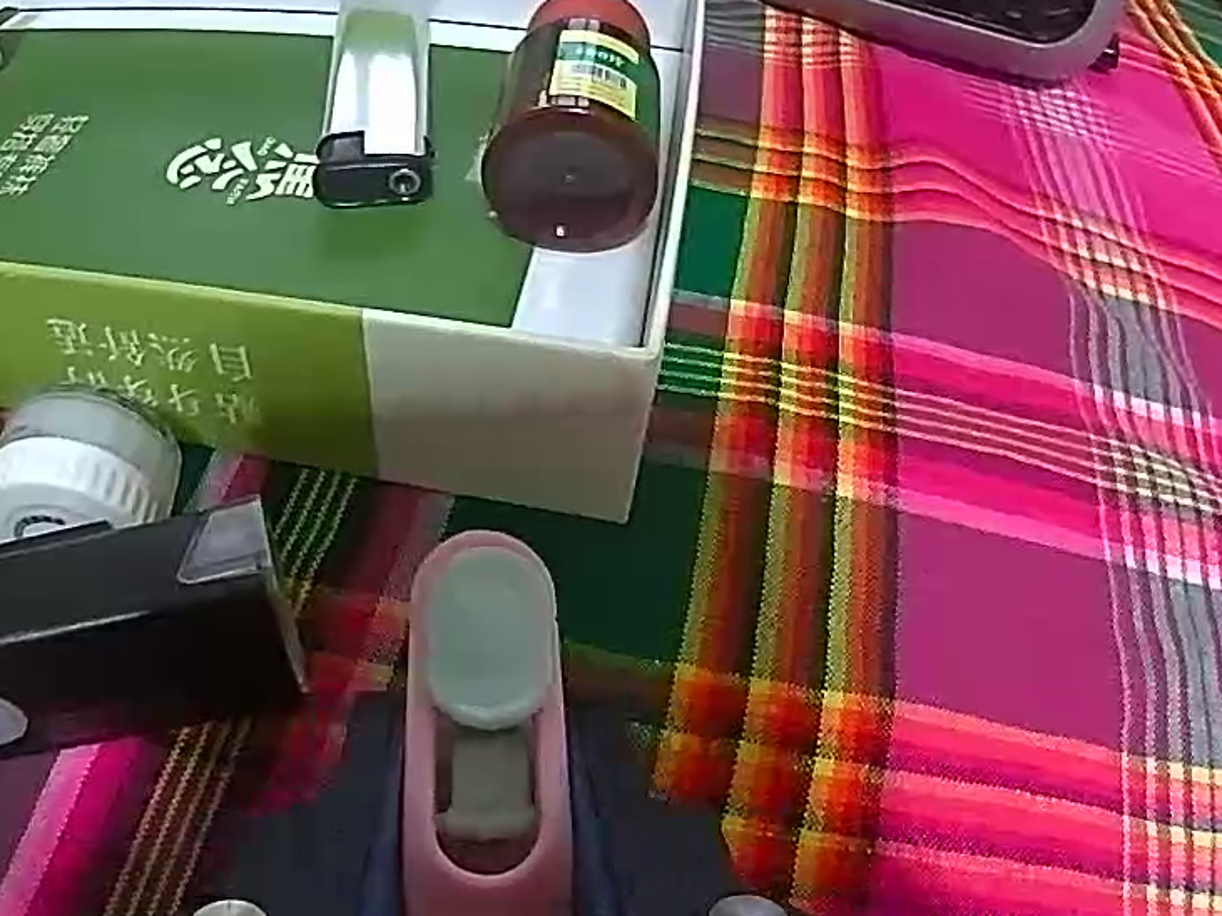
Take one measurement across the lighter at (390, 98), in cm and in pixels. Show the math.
True size ≈ 2.2 cm
Endpoints: (324, 100), (430, 98)
Size in the image = √((430 - 324)² + (100 - 98)²) = 106 px
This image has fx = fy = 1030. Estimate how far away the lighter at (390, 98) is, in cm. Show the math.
Depth = focal length · true size / size in the image = 1030 · 2.2 / 106 = 21.4 cm
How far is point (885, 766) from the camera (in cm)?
12.5
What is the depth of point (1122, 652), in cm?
13.4
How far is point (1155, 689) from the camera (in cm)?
12.9
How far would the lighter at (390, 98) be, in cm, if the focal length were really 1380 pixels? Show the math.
Depth = focal length · true size / size in the image = 1380 · 2.2 / 106 = 28.6 cm
